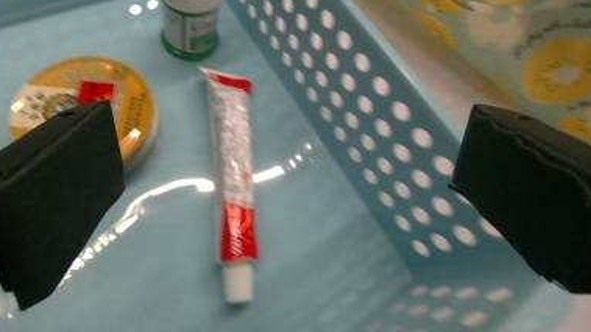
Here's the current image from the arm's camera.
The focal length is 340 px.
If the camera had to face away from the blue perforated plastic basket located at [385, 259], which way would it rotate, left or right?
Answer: left
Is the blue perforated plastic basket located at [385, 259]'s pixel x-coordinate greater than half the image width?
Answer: yes
